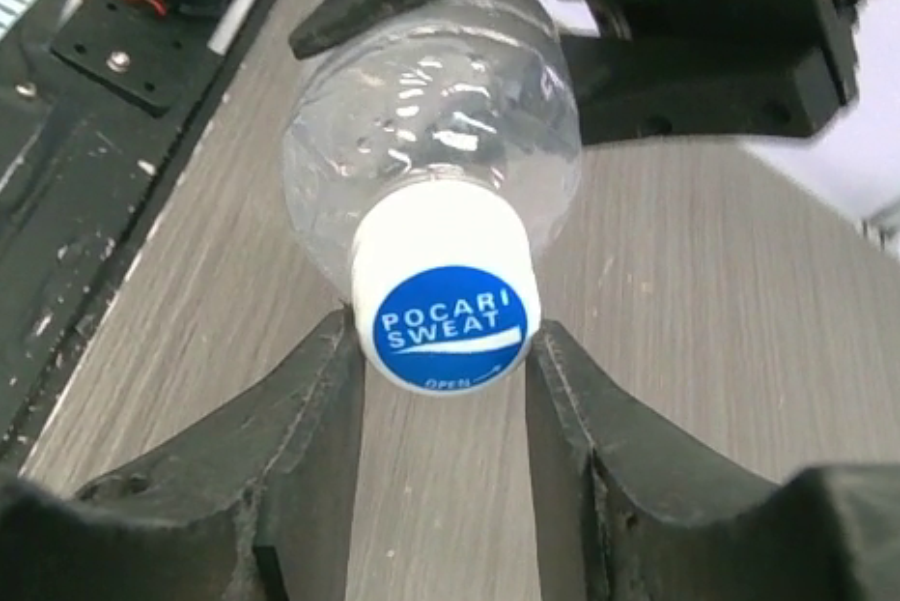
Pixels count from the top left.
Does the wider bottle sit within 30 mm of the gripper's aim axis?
yes

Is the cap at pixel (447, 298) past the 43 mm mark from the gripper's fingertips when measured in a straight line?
no

